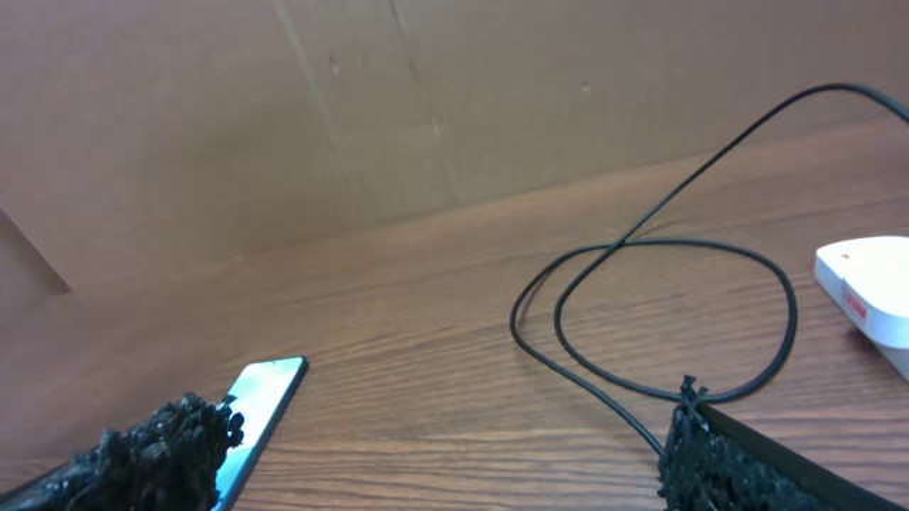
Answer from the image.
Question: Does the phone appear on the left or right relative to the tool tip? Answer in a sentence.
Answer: From the hand's current position, the phone is to the left.

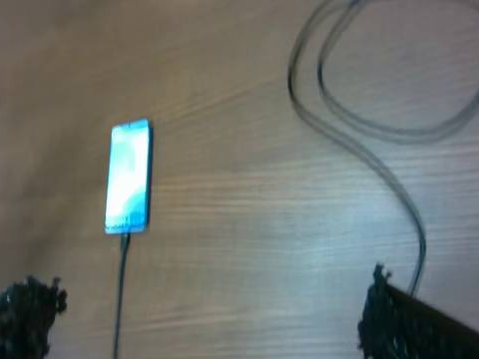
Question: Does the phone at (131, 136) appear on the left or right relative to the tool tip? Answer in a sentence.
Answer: From the hand's current position, the phone is to the left.

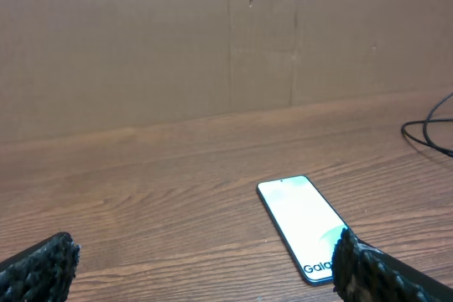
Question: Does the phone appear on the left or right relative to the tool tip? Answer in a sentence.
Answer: From the hand's current position, the phone is to the right.

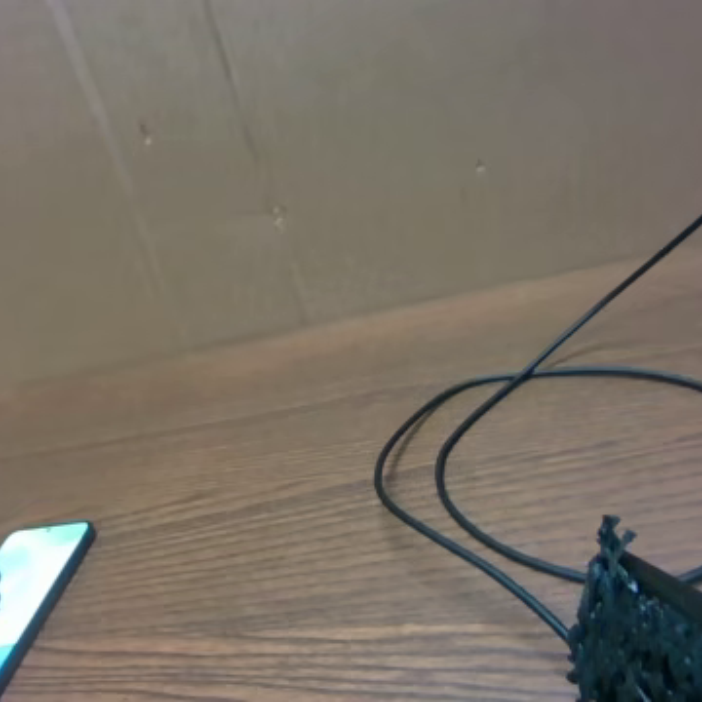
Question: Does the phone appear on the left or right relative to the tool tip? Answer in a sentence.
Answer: From the hand's current position, the phone is to the left.

